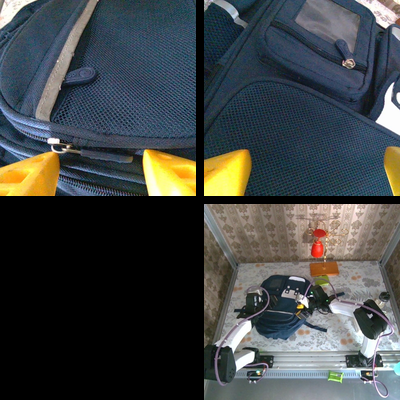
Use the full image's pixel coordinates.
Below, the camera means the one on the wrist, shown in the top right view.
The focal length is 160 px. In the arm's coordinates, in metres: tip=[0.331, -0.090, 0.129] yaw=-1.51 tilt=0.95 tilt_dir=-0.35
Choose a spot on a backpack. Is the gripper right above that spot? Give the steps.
Backpack: at (305, 134)
Going straight down, the gripper lands at: (300, 157)
Offset right in the image ~ 0.003 m
Offset up in the image ~ 0.017 m
Image right, in the arm's axes = (cos(yaw), sin(yaw)) = (cos(-1.51), sin(-1.51)) = (0.061, -0.998)
Image up, in the arm's axes = (-sin(yaw), cos(yaw)) = (0.998, 0.061)
Move = offset right * image right + offset up * image up = 0.003 * (0.061, -0.998) + 0.017 * (0.998, 0.061) = (0.017, -0.002) m
Target = tip + move = (0.331, -0.090) + (0.017, -0.002) = (0.348, -0.092) m
Length of the move = sqrt(0.017**2 + (-0.002)**2) = 0.017 m
Lined up (within 0.02 m)? 0.017 < 0.02, so yes
